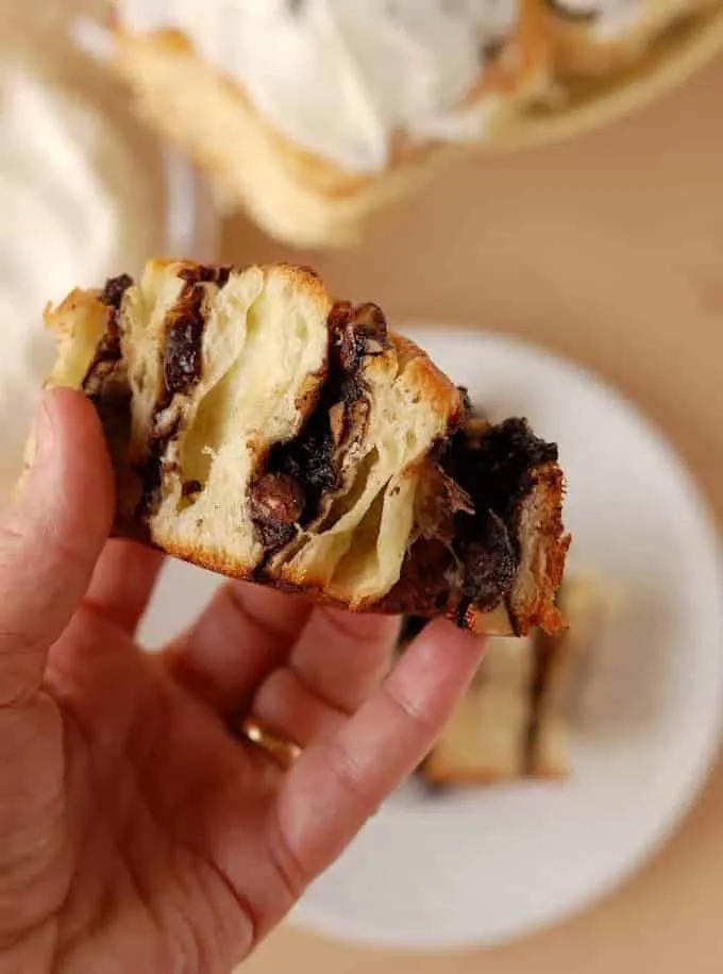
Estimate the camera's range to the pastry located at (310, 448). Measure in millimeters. approximately 317 mm
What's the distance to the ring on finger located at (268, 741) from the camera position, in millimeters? approximately 402 mm
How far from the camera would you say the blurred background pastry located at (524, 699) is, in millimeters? approximately 464 mm
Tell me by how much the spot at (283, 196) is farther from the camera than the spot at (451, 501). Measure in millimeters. approximately 126 mm
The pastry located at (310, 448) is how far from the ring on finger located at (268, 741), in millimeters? approximately 106 mm
